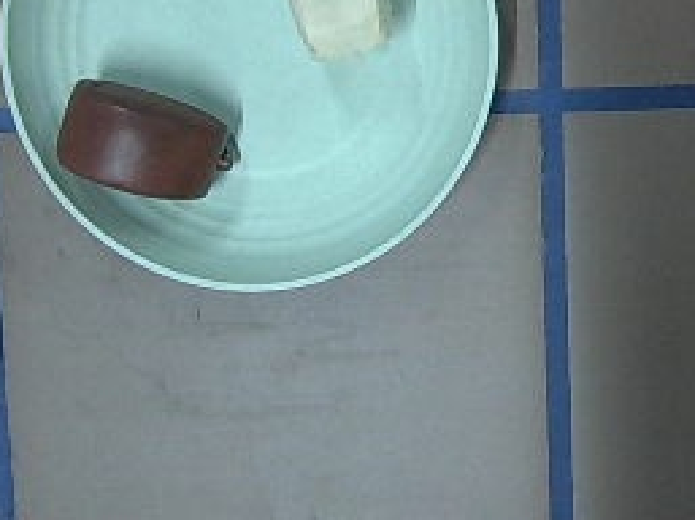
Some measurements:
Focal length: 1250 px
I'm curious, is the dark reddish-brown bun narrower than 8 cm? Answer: yes
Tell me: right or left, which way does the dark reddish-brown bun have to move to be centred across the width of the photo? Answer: right
